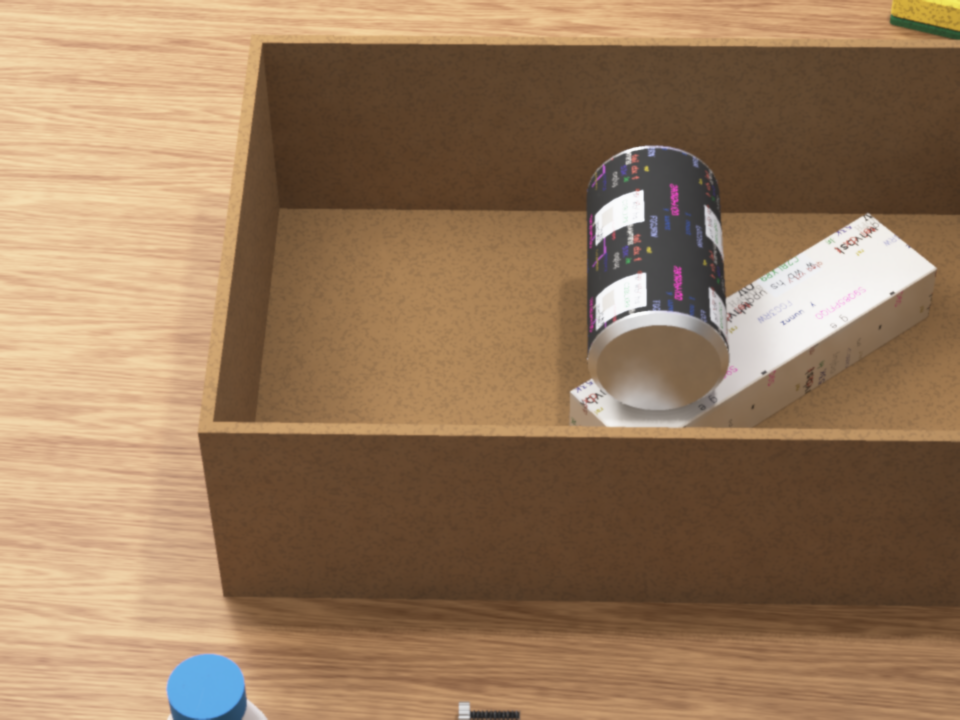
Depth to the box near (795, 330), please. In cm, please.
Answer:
Its depth is about 117.7 cm.
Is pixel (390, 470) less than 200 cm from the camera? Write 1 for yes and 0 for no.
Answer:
1
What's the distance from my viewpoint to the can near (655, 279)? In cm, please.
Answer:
Maybe 111.2 cm.
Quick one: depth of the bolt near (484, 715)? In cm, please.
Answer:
About 107.0 cm from the camera.
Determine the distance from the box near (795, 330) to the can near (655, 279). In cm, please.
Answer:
Somewhere around 10.1 cm.
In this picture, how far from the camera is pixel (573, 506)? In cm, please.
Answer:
106.6 cm or so.
